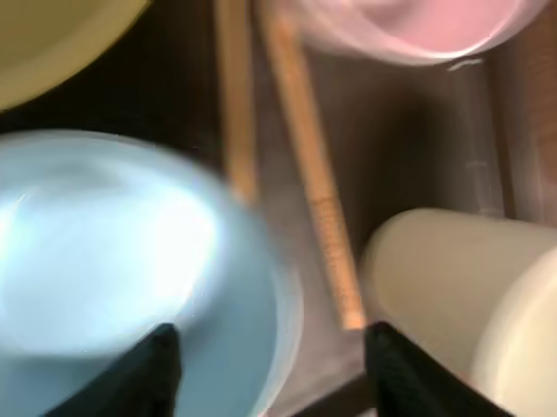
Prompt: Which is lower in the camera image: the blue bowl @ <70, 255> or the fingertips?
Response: The fingertips.

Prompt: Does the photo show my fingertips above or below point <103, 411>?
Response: Above.

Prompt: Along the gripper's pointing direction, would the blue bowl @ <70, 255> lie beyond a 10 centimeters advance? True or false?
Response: False.

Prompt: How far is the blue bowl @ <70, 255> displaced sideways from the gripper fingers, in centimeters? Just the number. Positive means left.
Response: +7.3

